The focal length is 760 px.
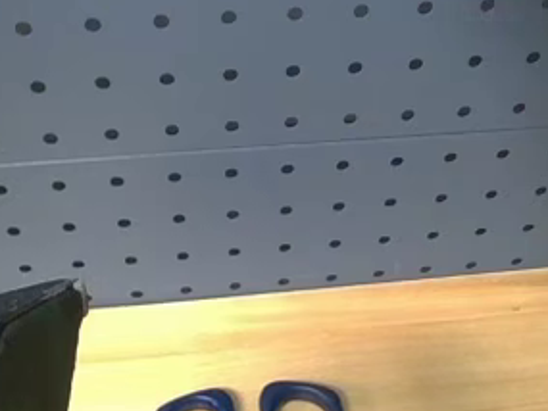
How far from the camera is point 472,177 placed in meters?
0.344

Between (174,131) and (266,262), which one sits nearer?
(174,131)

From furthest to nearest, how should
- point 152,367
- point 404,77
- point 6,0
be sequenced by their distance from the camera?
point 152,367 → point 404,77 → point 6,0

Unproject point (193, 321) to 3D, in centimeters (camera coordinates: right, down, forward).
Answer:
(-4.0, 5.8, 37.0)

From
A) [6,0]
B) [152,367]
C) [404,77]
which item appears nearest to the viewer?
[6,0]

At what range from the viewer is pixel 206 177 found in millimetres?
326

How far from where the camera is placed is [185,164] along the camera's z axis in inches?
12.59

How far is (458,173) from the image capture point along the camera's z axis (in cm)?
34.2

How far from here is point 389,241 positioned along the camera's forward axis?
0.367m

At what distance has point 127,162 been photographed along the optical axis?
1.035 feet

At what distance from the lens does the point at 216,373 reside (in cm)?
34.7

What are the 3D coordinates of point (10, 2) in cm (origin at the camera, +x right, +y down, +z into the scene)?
(-9.0, -7.0, 26.2)

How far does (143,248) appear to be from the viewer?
1.155ft

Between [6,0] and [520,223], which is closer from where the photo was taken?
[6,0]

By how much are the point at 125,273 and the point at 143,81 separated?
109 mm

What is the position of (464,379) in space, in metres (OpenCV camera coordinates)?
(0.088, 0.081, 0.346)

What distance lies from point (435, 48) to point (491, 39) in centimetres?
2.2

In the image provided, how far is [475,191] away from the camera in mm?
350

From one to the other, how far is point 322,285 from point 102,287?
109 millimetres

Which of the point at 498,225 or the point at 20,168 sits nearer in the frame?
the point at 20,168

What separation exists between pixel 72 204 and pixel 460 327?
19.3 cm

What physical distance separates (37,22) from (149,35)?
0.039 m

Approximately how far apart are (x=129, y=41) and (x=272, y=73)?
0.055 m
